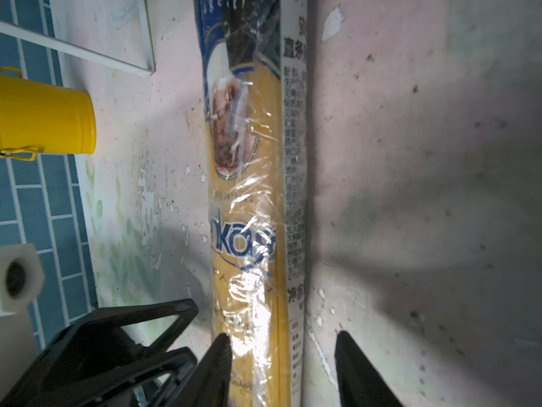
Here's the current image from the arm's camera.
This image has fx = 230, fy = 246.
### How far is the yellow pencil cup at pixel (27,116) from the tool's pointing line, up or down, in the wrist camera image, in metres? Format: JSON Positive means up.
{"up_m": 0.057}

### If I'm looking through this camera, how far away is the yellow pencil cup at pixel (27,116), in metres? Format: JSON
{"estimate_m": 0.290}

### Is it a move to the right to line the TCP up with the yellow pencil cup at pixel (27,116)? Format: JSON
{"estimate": false}

